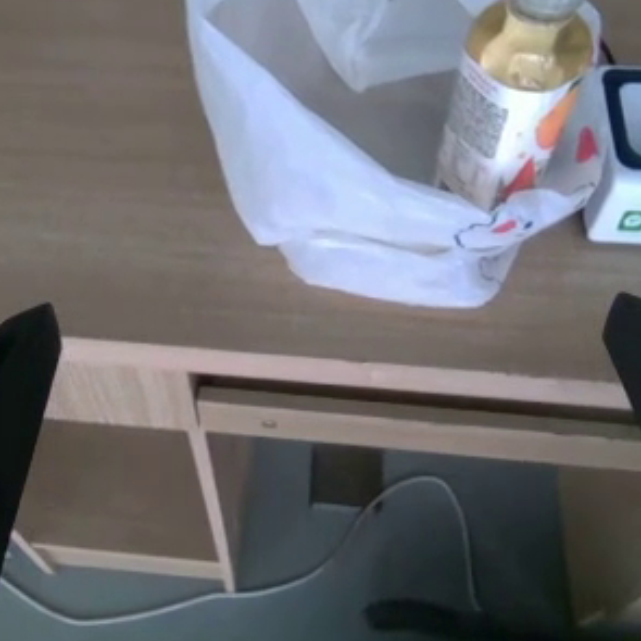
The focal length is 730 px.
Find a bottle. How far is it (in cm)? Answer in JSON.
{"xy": [531, 51], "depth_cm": 38.5}
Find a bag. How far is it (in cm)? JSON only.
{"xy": [329, 27], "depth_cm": 54.3}
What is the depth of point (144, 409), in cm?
55.1
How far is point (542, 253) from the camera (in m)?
0.489
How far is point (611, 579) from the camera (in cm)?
90.2
